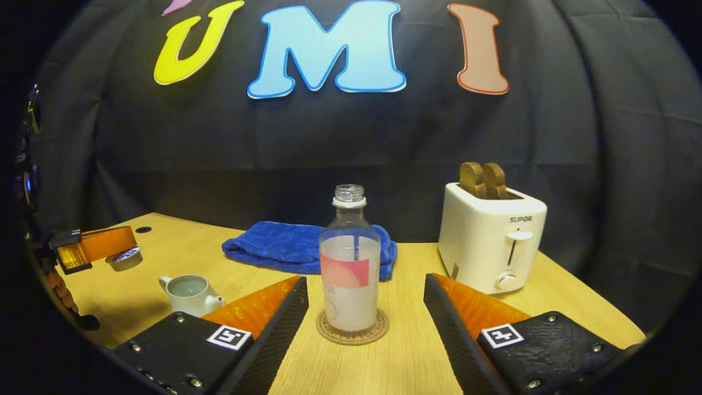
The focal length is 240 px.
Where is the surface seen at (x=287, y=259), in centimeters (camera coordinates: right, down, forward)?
(-11.1, 12.3, 38.6)

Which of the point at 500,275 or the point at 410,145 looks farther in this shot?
the point at 410,145

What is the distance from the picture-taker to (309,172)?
0.49m

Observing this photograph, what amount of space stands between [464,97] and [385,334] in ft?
1.72

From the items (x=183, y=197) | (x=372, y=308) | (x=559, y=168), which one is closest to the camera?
(x=372, y=308)

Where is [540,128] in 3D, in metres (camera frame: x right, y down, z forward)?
(0.473, -0.184, 0.421)

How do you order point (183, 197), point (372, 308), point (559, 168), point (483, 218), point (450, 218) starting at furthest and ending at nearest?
point (183, 197) > point (559, 168) > point (450, 218) > point (483, 218) > point (372, 308)

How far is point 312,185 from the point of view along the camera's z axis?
50.4 centimetres

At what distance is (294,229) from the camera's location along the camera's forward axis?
510mm

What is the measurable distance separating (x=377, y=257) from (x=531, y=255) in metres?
0.23

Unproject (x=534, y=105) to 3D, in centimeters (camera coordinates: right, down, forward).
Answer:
(46.0, -25.3, 41.0)

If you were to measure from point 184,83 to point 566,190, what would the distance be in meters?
1.11

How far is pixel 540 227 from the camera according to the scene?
235 millimetres

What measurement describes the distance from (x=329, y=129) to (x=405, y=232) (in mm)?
307

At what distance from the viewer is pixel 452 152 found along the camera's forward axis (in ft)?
1.52

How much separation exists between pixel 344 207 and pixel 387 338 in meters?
0.20

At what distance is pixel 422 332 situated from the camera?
0.781 feet

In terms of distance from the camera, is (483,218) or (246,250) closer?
(483,218)

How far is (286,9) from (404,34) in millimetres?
316

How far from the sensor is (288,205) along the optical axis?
52.5 centimetres

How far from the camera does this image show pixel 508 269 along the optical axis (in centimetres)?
25.4

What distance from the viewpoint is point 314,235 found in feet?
1.58

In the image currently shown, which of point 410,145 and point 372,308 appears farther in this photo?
point 410,145
